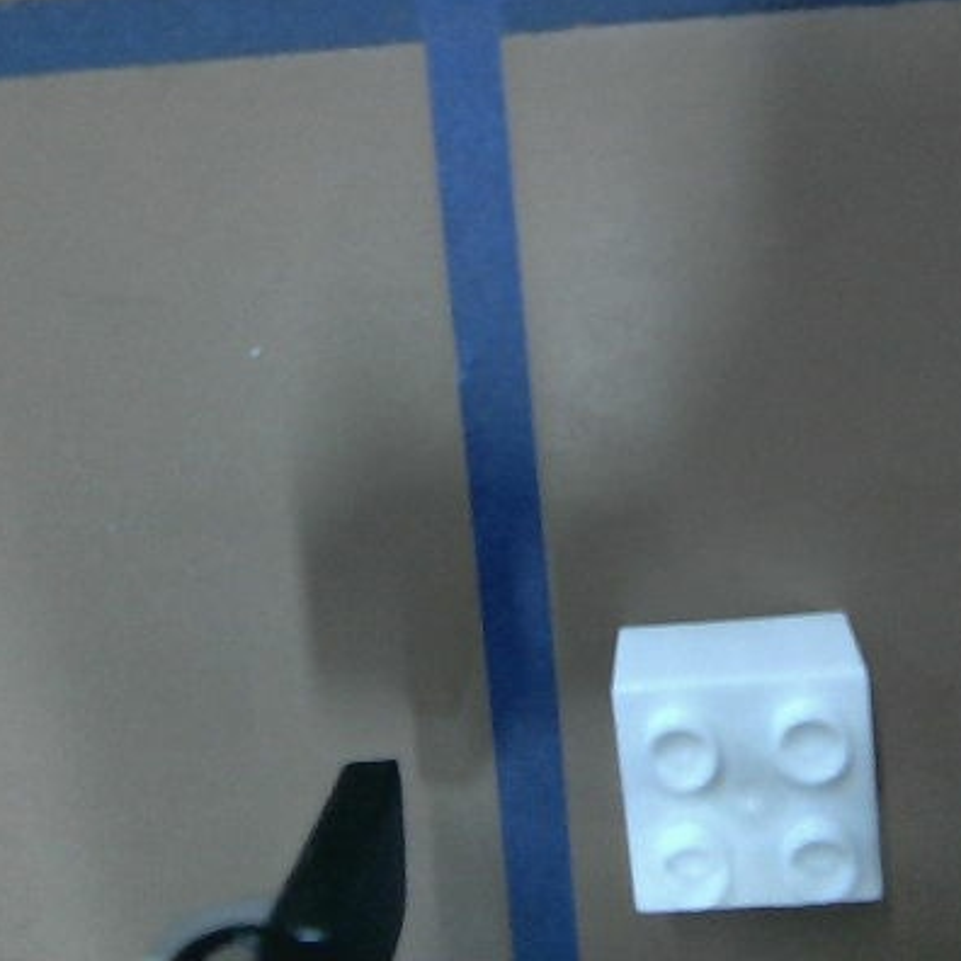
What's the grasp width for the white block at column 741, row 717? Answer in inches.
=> I'd say 1.2 in.
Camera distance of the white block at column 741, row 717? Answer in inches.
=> 5.6 in or so.
